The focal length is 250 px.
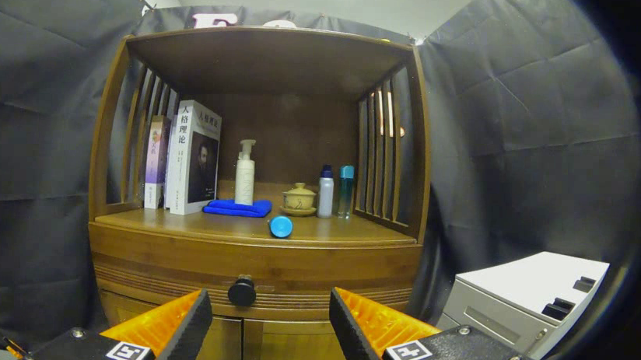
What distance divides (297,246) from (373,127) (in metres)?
0.413

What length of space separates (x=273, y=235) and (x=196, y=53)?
0.425m

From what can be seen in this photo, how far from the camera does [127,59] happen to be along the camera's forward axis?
321mm

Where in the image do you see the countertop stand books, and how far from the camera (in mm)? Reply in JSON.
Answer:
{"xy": [189, 159], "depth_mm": 464}

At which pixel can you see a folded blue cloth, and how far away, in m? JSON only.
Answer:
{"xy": [237, 207], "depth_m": 0.526}

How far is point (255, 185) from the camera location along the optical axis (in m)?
0.693

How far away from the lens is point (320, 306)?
33.4 cm

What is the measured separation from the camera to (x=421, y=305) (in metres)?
1.176

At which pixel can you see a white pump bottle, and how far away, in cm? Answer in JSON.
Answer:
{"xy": [245, 173], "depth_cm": 58.2}

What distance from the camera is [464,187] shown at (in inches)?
44.66

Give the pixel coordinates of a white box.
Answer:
[523,304]

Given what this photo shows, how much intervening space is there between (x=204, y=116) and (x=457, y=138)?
47.40 inches

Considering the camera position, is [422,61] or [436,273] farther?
[422,61]

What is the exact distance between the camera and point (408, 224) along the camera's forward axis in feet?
1.355

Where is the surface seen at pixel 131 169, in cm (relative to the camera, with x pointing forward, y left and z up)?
(43.4, 39.9, 3.0)

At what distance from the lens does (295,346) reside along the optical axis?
329mm

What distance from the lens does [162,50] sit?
0.365 m

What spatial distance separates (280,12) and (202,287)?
1551 mm

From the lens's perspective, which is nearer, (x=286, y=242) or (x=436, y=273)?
(x=286, y=242)

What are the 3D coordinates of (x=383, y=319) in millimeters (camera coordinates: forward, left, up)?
(105, -34, -76)

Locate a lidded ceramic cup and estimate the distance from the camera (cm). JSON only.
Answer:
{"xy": [299, 200], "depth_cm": 57.9}

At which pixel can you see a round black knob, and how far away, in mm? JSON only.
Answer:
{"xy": [242, 292], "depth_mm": 280}

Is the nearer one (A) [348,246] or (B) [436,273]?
(A) [348,246]
